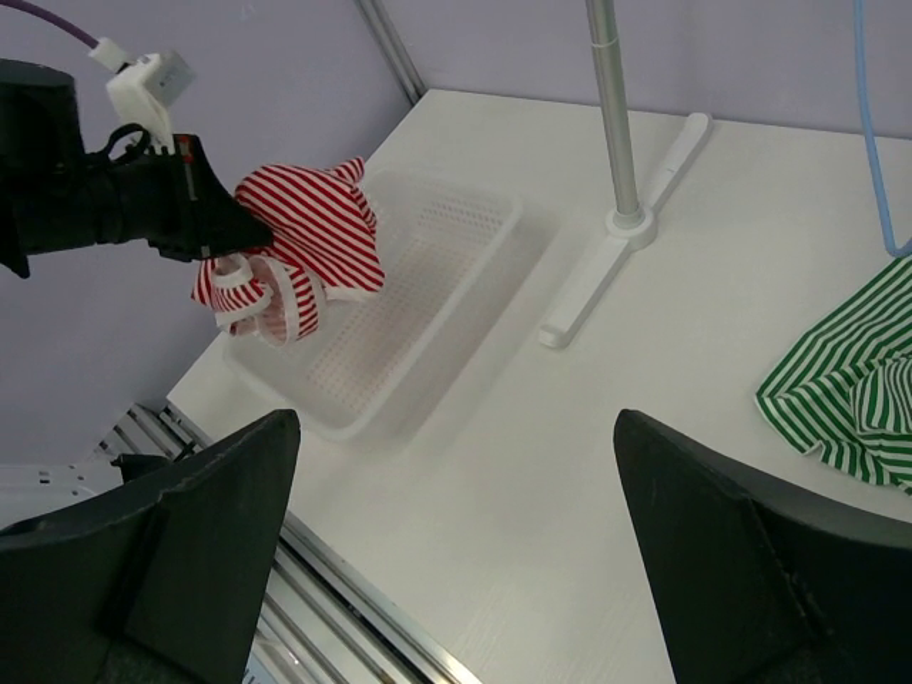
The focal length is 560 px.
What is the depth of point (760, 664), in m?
0.079
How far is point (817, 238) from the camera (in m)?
0.579
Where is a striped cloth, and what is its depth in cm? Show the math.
Position in the image: (271, 291)
Edges: (269, 165), (296, 340)
Size in pixels = √((296 - 269)² + (340 - 165)²) = 177 px
Physical size ≈ 16.0 cm
Distance = focal length · physical size / size in pixels = 560 · 16.0 / 177 = 50.6 cm
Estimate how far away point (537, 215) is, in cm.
74.8
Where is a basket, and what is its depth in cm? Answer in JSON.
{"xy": [365, 371], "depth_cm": 71.5}
